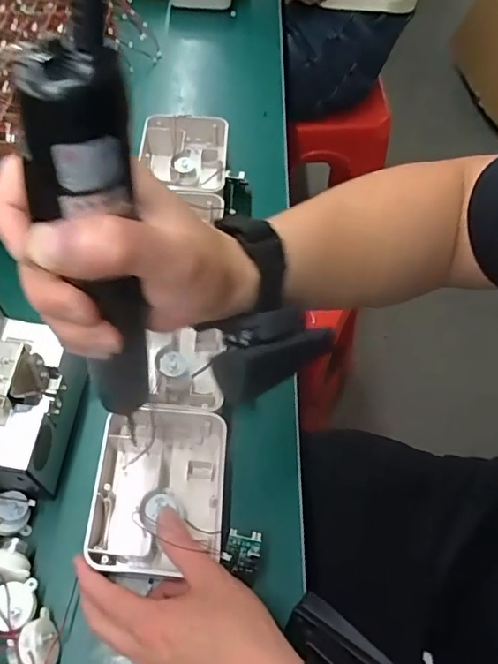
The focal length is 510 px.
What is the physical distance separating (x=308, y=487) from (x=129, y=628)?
23.5 centimetres

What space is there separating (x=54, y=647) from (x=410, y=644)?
0.314 metres

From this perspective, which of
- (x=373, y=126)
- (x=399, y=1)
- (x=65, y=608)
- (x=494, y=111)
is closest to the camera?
(x=65, y=608)

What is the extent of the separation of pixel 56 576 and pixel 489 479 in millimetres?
391

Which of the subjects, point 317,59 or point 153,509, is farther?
point 317,59

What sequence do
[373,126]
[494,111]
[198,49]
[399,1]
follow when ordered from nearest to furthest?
[198,49] < [399,1] < [373,126] < [494,111]

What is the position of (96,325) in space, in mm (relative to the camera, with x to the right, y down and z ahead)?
(-70, -2, 224)

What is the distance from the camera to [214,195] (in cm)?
55.0

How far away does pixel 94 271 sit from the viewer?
182 millimetres

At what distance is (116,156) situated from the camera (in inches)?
6.93

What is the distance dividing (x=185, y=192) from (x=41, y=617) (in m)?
0.418

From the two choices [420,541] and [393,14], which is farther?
[393,14]

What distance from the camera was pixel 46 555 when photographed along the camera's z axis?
0.381 metres

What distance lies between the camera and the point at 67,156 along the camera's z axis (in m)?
0.168

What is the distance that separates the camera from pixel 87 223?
179 millimetres

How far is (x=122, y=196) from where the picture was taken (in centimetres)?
19.0

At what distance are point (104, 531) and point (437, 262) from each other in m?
0.319

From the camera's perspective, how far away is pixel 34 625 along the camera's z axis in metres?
0.330

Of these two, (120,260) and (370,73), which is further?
(370,73)

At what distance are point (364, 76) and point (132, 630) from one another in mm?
1038

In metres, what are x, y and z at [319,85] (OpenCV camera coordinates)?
(0.128, -0.475, 1.039)

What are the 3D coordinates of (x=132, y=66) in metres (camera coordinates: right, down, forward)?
(-0.166, -0.366, 0.713)

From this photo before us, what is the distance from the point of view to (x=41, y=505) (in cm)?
39.9
